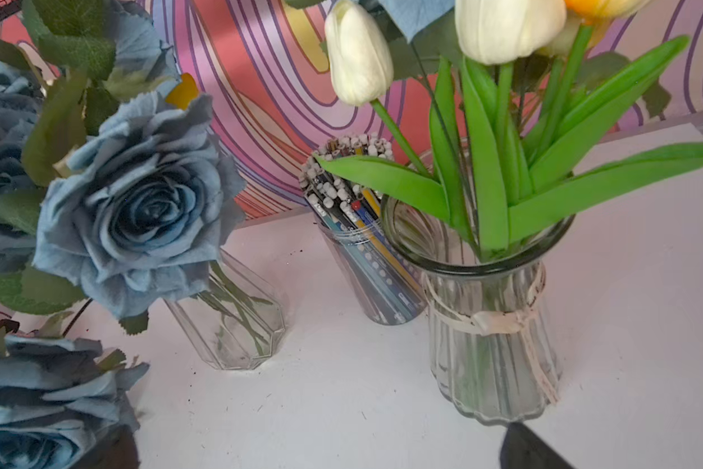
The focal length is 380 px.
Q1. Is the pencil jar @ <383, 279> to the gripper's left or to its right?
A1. right

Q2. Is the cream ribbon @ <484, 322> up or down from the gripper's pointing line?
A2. down

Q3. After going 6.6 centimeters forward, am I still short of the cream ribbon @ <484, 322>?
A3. yes

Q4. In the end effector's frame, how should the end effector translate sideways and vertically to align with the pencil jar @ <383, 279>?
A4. right: 5.8 centimeters / down: 12.0 centimeters

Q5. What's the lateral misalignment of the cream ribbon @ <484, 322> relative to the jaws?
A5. right: 9.5 centimeters

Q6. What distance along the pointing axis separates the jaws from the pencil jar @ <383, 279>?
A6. roughly 25.1 centimeters

